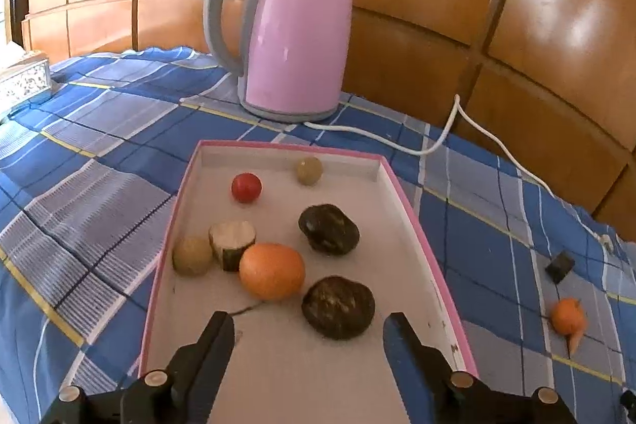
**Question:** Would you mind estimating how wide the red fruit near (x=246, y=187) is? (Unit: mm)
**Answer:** 27 mm, roughly.

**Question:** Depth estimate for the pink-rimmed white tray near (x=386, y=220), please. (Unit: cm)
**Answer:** Roughly 28.2 cm from the viewpoint.

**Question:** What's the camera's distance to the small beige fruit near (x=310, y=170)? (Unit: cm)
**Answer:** The depth is 29.2 cm.

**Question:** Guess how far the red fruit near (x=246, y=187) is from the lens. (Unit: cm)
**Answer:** Approximately 25.7 cm.

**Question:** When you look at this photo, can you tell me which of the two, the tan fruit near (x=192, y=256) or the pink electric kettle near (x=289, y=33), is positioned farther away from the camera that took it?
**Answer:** Probably the pink electric kettle.

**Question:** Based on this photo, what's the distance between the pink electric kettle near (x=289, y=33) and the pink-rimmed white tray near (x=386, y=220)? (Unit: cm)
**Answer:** Roughly 24.5 cm in a straight line.

